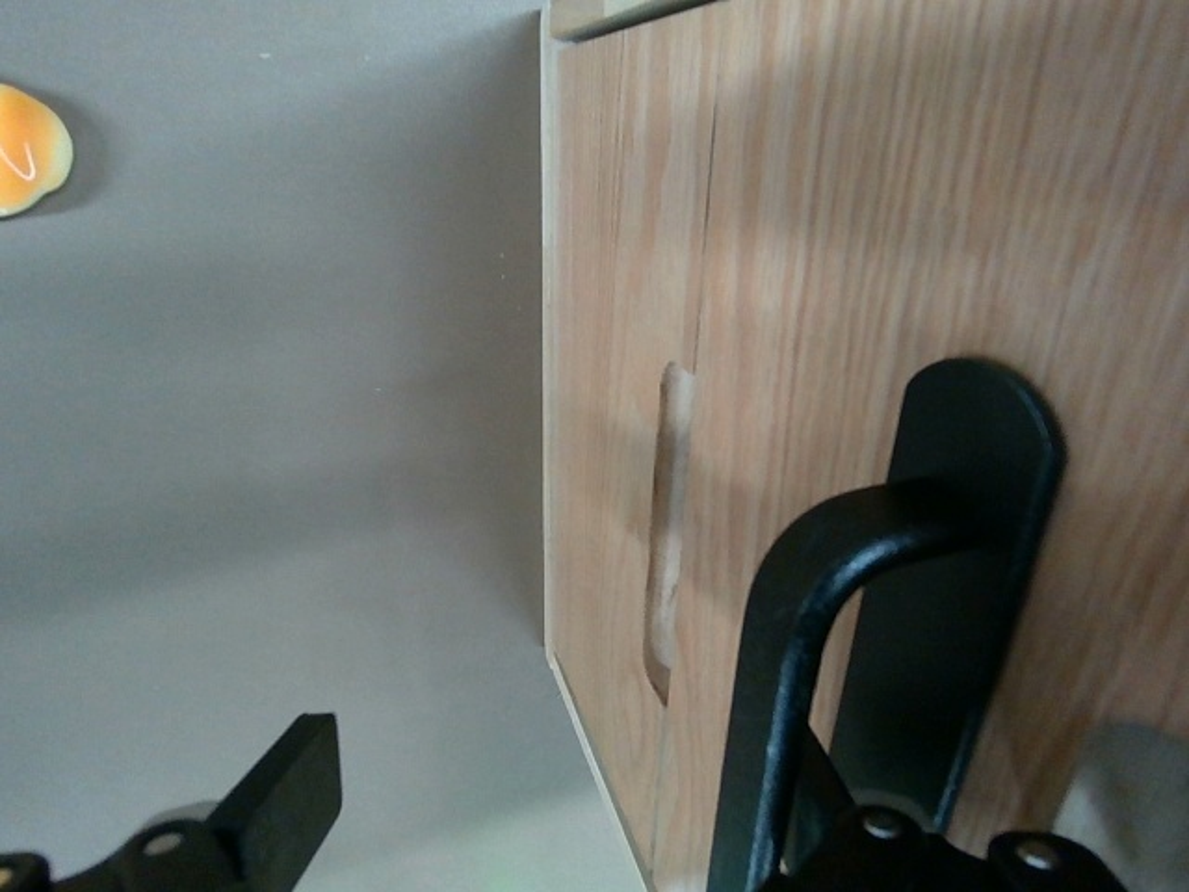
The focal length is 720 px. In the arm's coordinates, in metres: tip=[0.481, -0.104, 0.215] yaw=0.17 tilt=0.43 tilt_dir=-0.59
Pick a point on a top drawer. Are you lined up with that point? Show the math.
Top drawer: pixel (929, 223)
Where the gripper would land: (432, 383)
Gap right in the picture ~ 0.060 m
Gap up in the picture ~ 0.101 m
Picture right, in the arm's axes = (cos(yaw), sin(yaw)) = (cos(0.17), sin(0.17)) = (0.986, 0.169)
Picture up, in the arm's axes = (-sin(yaw), cos(yaw)) = (-0.169, 0.986)
Move = gap right * picture right + gap up * picture up = 0.060 * (0.986, 0.169) + 0.101 * (-0.169, 0.986) = (0.042, 0.110) m
Goal = tip + move = (0.481, -0.104) + (0.042, 0.110) = (0.523, 0.006) m
Length of the move = sqrt(0.042**2 + 0.110**2) = 0.118 m
Lined up (within 0.02 m)? 0.118 >= 0.02, so no
